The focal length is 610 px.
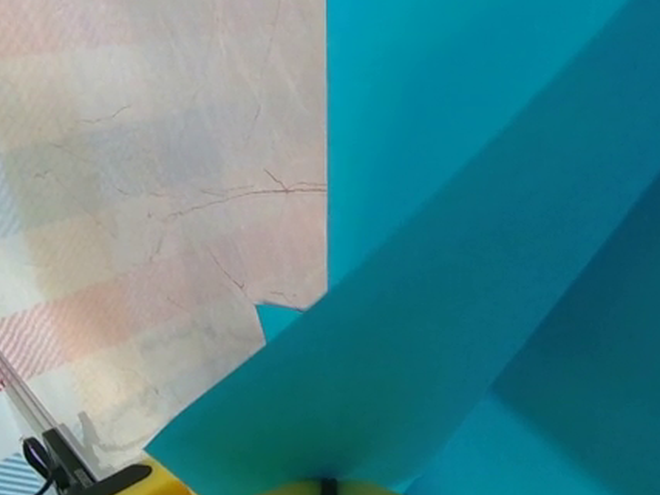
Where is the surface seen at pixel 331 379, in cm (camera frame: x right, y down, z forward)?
(0.0, 1.7, 7.5)

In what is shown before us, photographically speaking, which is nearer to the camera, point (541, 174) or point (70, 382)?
point (541, 174)

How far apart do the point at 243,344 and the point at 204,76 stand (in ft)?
0.238

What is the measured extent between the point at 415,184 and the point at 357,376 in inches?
1.47

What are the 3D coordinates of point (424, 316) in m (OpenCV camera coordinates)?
(0.011, 0.008, 0.073)

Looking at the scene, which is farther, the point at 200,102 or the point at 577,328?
the point at 200,102

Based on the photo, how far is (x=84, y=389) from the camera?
355 mm

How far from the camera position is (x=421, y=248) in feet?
0.226

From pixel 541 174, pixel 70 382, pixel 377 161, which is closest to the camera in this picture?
pixel 541 174

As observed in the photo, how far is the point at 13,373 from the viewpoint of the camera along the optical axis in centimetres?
57.2

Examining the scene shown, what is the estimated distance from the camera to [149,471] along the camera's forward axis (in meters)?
0.154

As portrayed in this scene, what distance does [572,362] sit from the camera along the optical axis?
0.088m

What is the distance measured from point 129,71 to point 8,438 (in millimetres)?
682

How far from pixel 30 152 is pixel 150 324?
10.8 cm

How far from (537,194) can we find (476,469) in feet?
0.214

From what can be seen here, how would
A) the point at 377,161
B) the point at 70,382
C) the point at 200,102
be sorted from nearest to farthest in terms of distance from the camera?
the point at 377,161, the point at 200,102, the point at 70,382

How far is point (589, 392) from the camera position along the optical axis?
0.287ft

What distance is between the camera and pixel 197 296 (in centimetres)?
18.3

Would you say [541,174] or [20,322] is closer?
[541,174]

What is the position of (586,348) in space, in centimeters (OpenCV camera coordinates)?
(3.6, 1.4, 8.5)

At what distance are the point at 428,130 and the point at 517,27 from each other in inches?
0.82

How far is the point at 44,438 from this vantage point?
49.4 cm

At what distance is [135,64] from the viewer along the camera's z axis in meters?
0.163
